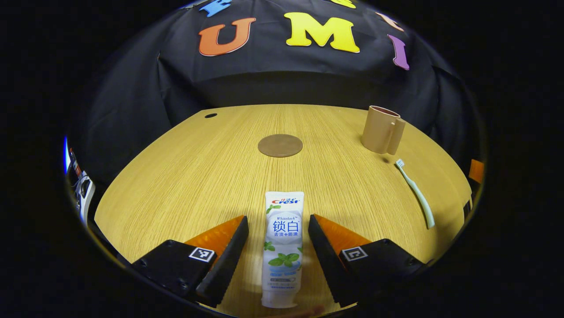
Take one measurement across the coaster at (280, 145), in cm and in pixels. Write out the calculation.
Real size ~ 8.4 cm
Edges: (257, 145), (302, 145)
Size in pixels = 302 - 257 = 45 px
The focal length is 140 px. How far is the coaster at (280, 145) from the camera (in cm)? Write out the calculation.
Depth = focal length * real size / size in pixels = 140 * 8.4 / 45 = 26.1 cm
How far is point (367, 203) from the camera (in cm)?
14.7
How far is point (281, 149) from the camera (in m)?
0.251
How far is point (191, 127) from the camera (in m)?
0.374
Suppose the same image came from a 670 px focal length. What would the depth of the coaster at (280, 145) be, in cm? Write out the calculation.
Depth = focal length * real size / size in pixels = 670 * 8.4 / 45 = 125.1 cm
